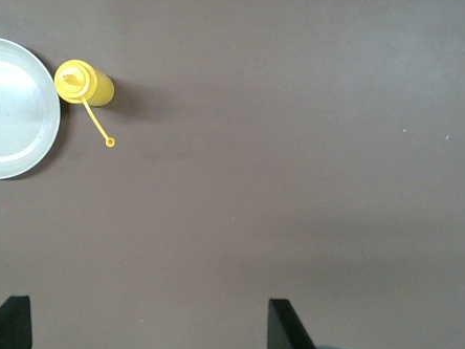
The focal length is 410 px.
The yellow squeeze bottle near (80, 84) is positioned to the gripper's left.
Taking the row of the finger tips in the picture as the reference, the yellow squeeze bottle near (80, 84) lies above it.
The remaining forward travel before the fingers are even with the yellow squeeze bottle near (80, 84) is 0.29 m.
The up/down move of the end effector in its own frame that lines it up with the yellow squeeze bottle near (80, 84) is 0.11 m up.
